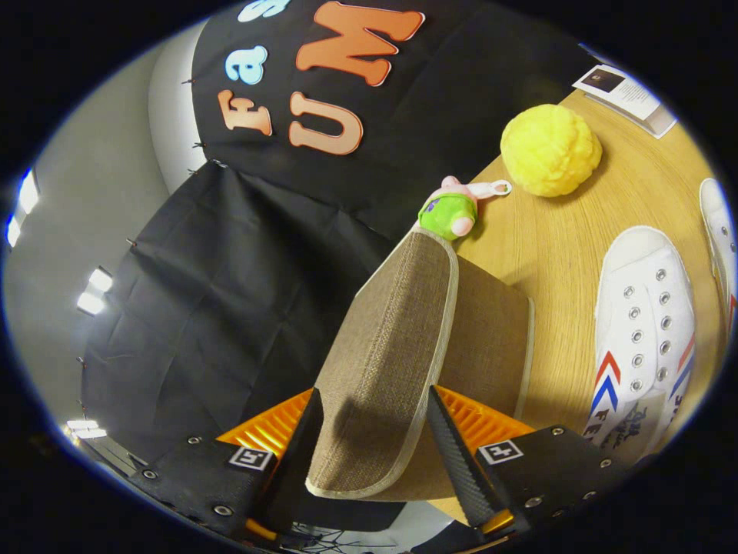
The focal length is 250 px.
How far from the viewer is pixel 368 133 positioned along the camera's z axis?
73.2 centimetres

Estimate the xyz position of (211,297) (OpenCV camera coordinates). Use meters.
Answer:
(-0.704, 0.096, 0.965)

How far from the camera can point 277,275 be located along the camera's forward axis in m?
1.047

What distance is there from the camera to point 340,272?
110.3 cm

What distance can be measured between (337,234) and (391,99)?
0.727 m

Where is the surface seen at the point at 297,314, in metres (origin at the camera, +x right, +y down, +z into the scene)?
(-0.295, 0.175, 1.004)

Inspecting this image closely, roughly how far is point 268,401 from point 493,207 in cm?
106.5

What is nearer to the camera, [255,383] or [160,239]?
[255,383]

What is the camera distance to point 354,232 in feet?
3.816

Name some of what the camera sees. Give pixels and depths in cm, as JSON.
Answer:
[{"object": "box lid", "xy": [384, 369], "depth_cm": 13.2}, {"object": "counter", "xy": [550, 238], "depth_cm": 26.6}, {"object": "yellow fuzzy ball", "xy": [550, 150], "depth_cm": 20.0}]

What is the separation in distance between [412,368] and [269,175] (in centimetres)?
137.8

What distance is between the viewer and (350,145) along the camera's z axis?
0.814m

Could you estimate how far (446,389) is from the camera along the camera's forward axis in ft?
0.414

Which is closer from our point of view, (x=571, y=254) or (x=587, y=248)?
(x=587, y=248)

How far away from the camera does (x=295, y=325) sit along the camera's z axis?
986 mm

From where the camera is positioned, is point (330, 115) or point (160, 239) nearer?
point (330, 115)

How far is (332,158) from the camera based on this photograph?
915mm

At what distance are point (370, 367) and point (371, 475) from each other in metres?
0.077
